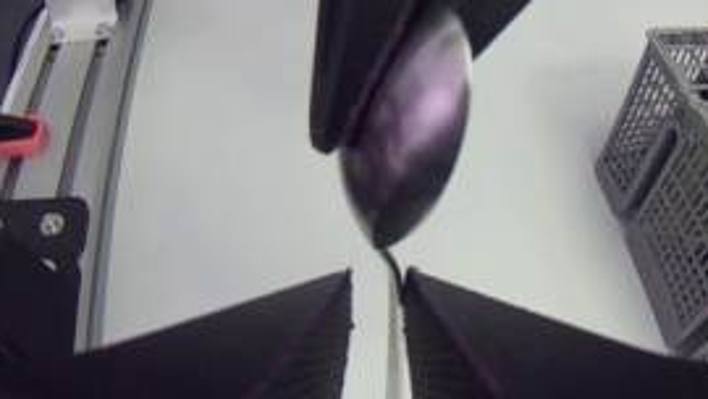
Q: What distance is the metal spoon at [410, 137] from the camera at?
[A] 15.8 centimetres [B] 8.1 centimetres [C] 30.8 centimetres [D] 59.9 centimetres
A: B
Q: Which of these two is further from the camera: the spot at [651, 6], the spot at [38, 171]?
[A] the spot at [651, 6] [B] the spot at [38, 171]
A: A
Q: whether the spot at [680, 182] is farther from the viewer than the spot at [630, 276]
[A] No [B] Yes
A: A
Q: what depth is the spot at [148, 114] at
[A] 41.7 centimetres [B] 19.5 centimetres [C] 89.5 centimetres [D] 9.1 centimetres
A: A
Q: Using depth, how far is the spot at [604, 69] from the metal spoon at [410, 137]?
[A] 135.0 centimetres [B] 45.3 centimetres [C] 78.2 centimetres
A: B
